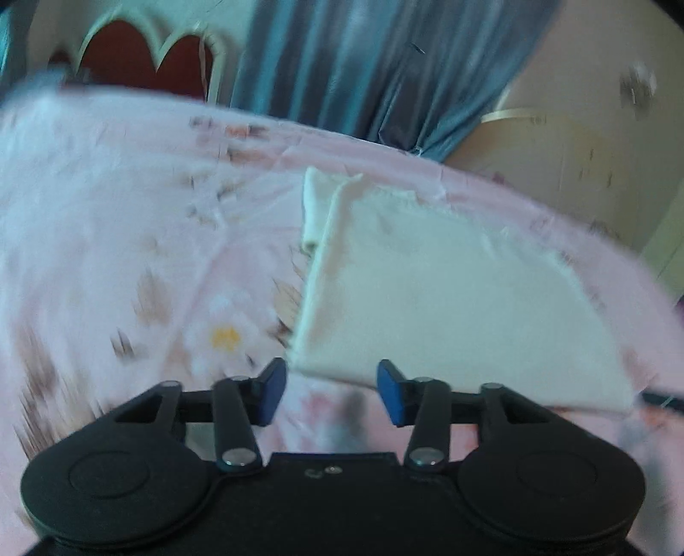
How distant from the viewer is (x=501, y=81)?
1177 mm

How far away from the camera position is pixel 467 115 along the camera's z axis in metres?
1.31

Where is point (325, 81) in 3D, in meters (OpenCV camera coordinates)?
(-0.045, -1.000, 1.293)

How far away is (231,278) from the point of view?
0.664 ft

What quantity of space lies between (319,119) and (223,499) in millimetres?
1647

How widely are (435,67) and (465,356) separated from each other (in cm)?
156.1

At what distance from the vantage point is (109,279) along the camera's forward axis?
0.546 feet

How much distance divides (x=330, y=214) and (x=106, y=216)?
0.20 metres

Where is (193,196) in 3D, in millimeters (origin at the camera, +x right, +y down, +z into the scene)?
(-128, -84, 260)

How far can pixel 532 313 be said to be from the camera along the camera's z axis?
11.07 inches

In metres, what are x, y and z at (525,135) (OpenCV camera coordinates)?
(1.054, -0.849, 1.372)

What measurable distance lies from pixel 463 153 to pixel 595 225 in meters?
1.19

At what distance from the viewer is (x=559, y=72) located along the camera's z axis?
109.0cm

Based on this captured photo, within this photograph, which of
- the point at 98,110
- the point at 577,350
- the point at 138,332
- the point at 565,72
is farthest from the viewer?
the point at 565,72

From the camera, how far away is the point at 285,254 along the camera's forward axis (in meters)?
0.24

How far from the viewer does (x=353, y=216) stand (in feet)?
1.00

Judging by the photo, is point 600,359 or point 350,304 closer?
point 350,304

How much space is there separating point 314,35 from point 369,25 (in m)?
0.26

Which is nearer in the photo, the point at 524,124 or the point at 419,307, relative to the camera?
the point at 419,307

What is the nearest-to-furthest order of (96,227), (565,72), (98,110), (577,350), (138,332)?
1. (138,332)
2. (96,227)
3. (577,350)
4. (98,110)
5. (565,72)

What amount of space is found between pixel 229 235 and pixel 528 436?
0.23 metres

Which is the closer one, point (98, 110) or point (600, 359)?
point (600, 359)

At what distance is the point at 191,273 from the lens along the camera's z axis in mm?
194
